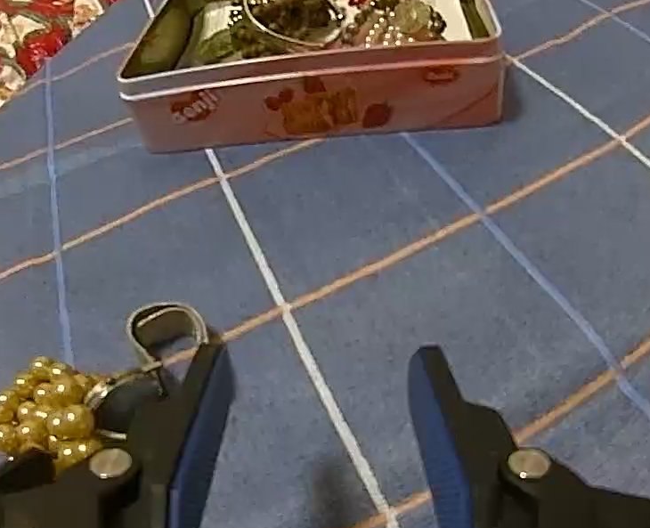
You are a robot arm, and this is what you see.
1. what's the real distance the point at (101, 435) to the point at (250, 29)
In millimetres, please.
243 millimeters
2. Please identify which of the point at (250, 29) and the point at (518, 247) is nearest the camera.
the point at (518, 247)
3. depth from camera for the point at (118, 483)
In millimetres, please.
75 millimeters
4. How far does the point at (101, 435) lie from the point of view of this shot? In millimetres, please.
162 millimeters
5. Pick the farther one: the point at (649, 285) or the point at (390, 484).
the point at (649, 285)
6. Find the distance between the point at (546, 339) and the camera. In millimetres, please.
183 millimeters
